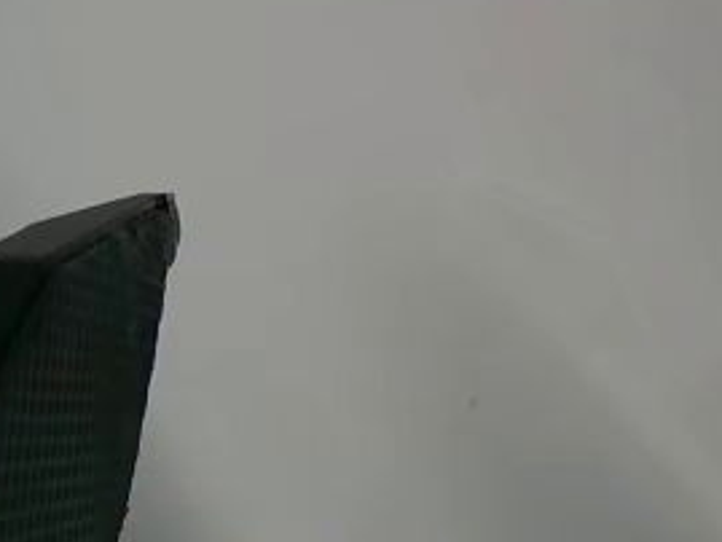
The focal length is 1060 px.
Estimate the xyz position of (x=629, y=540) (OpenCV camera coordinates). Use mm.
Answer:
(38, 38, 154)

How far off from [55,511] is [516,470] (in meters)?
0.096

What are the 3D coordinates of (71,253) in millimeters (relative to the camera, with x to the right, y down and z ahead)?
(-21, -2, 80)

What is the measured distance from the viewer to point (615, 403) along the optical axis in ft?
0.545

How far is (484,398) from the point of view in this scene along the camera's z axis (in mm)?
169

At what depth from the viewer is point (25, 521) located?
7.2 centimetres

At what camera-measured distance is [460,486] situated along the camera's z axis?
161 millimetres

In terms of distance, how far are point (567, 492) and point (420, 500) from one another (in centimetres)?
2.2

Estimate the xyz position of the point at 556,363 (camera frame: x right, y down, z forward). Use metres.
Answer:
(0.032, 0.015, 0.171)

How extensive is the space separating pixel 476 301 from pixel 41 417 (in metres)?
0.112

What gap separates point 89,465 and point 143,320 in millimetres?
17

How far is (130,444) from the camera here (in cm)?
9.3

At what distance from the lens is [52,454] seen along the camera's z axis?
0.076m

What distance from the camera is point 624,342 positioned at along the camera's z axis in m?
0.172

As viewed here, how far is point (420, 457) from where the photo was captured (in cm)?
16.4

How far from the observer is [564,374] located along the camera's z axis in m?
0.170
